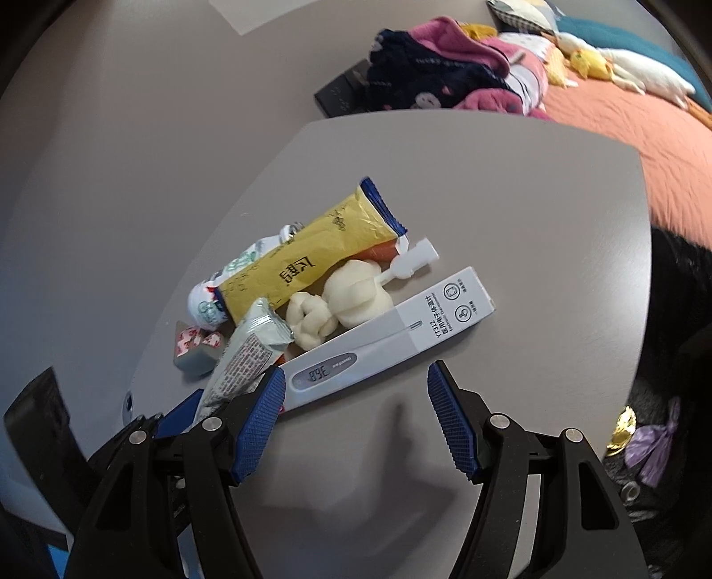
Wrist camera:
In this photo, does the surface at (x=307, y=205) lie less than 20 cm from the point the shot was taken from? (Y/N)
N
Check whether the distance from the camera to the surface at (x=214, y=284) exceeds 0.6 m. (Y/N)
N
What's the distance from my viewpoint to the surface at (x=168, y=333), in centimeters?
31.4 cm
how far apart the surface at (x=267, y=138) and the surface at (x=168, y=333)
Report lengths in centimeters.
33.9 cm
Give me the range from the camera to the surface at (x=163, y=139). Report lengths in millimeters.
256 mm
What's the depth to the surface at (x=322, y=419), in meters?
0.164 m
